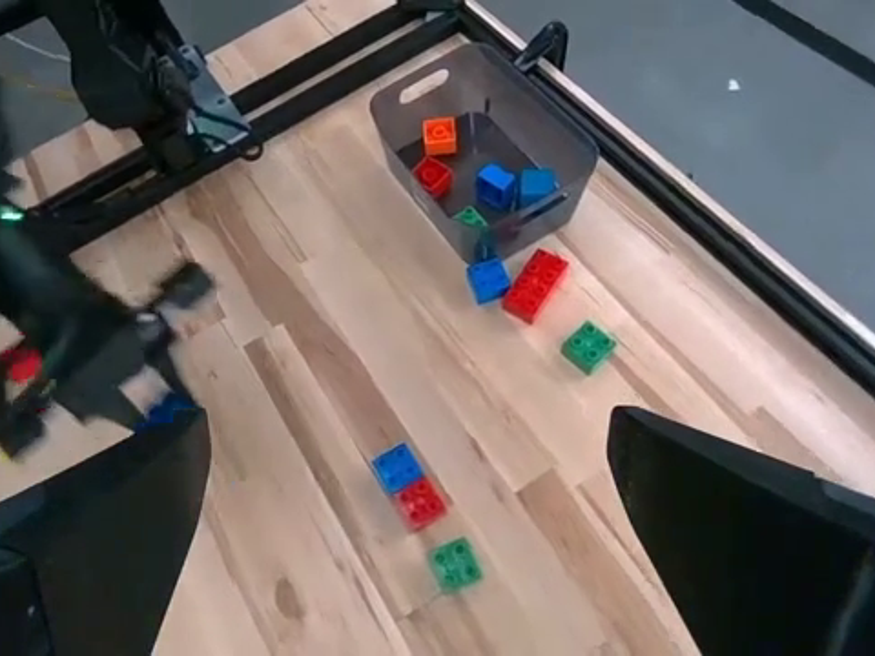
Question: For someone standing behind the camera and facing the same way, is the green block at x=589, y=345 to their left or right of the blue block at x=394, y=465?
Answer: right

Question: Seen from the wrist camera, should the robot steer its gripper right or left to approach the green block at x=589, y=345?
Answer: right

